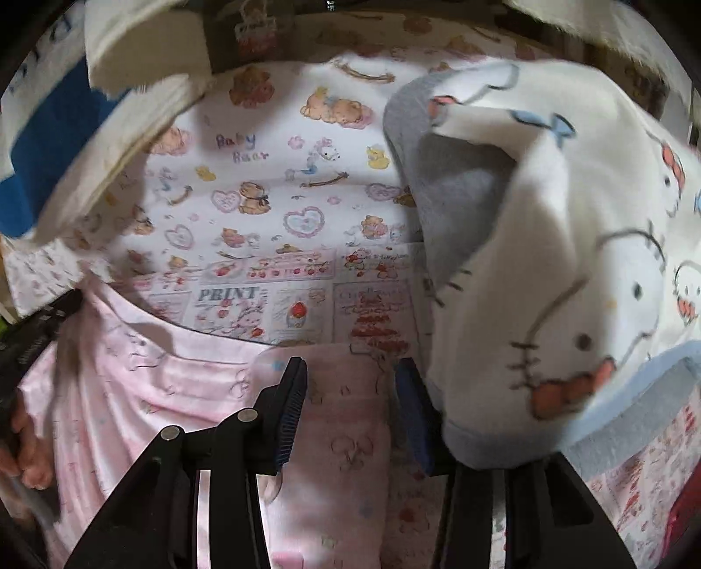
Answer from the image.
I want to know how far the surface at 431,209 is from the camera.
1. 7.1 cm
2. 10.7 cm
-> 2
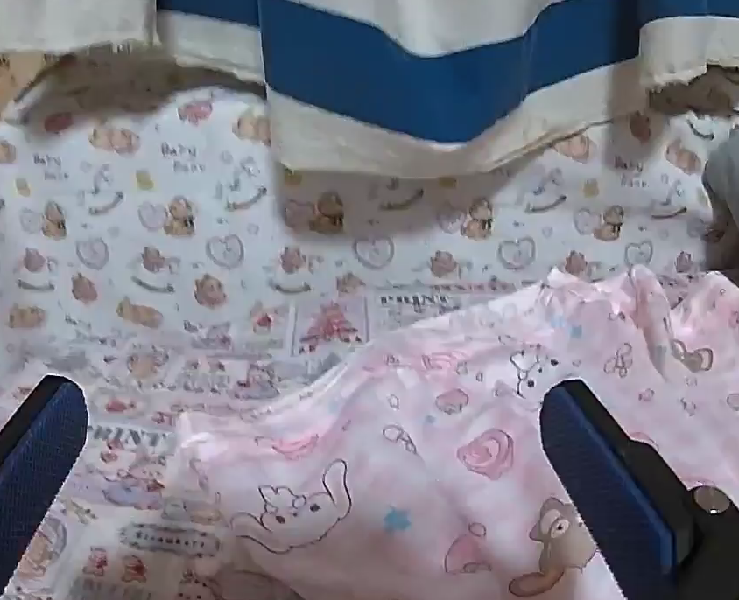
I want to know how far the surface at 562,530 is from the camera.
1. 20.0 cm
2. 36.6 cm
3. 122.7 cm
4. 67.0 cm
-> 1
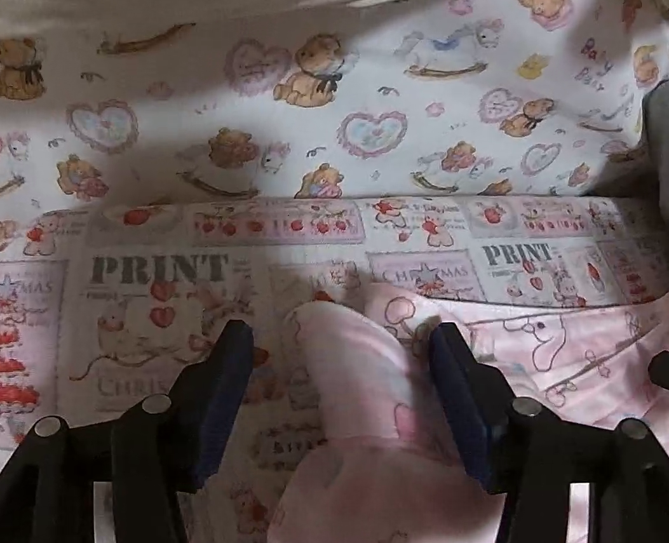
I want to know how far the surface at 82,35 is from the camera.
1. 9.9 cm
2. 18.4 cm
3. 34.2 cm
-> 1
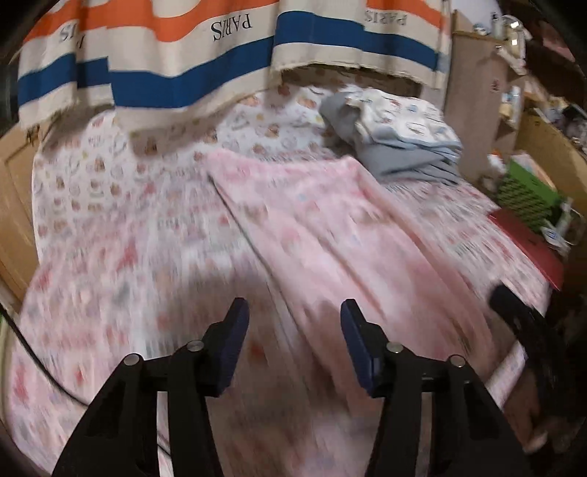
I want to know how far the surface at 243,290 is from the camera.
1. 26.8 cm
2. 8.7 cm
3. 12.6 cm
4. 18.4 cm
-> 4
